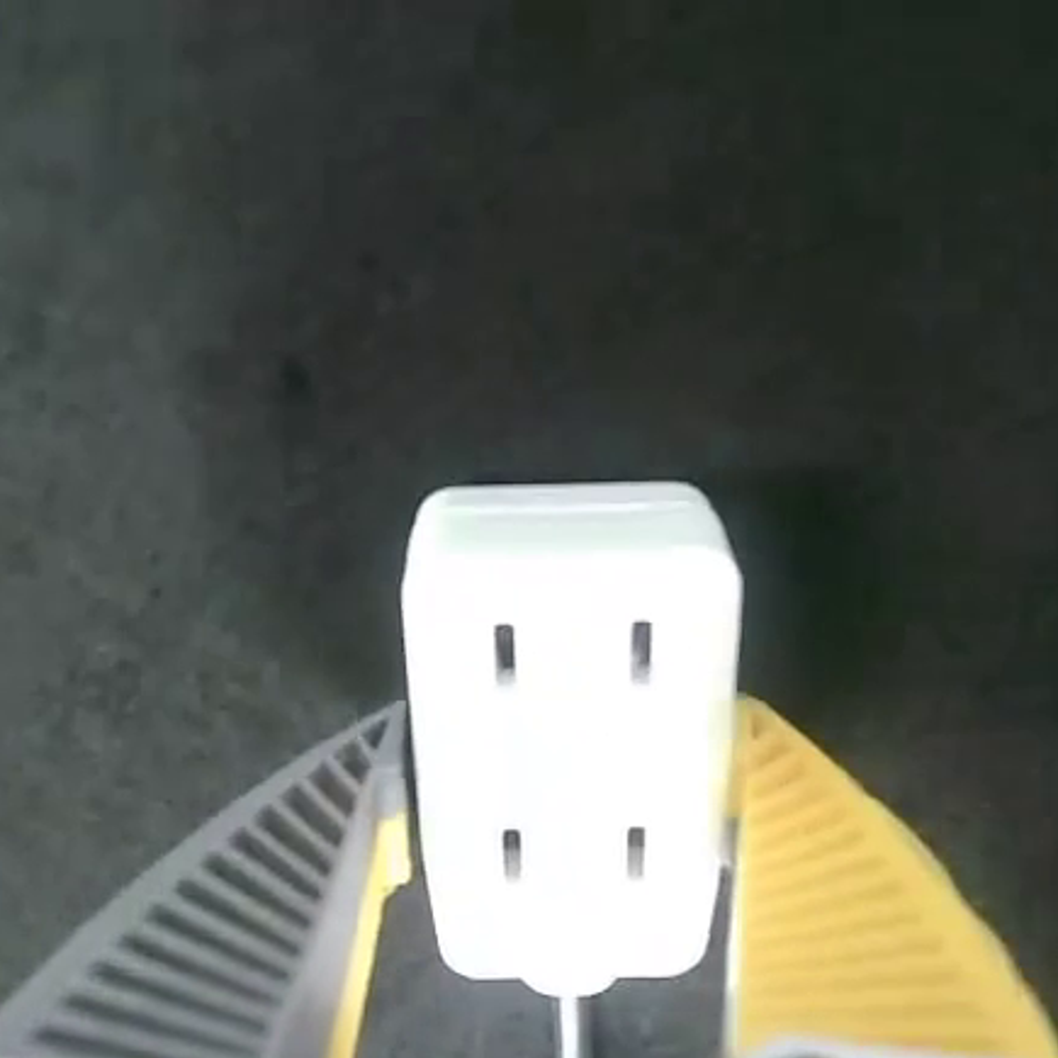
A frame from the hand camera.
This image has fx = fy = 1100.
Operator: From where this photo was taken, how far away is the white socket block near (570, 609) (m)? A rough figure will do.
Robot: Its depth is about 0.10 m.
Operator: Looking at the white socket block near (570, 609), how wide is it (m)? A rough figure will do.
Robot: 0.03 m or so.
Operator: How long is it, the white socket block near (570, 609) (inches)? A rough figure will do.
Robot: About 2 in, I think.
